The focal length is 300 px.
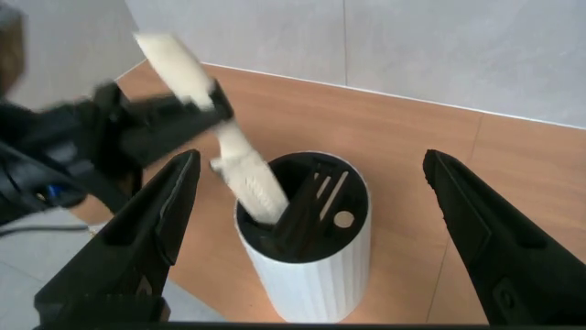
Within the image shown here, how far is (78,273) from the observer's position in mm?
72

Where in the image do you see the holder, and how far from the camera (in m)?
[307,247], 0.297 m

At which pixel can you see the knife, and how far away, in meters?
(240, 170), 0.289 meters

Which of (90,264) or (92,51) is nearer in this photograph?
(90,264)

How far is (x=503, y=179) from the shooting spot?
51.5 cm

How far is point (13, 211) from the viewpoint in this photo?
0.794 feet

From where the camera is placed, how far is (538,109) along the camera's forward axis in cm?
54.3

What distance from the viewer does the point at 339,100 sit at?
764 mm

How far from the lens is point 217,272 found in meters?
0.50

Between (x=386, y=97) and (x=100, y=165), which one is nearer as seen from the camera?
(x=100, y=165)

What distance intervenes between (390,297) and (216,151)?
0.46m

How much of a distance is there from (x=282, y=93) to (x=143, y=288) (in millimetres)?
765

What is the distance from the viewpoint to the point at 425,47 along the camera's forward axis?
0.58 metres

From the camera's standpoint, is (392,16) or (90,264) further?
(392,16)

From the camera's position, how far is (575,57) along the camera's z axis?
1.523ft

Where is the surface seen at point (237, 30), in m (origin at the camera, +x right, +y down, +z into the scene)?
(-0.146, -0.370, 0.815)

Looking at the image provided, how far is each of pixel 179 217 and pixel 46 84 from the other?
3.442ft

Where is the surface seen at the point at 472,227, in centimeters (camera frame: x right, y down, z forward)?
(5.9, 2.0, 9.4)

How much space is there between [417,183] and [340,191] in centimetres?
28.7
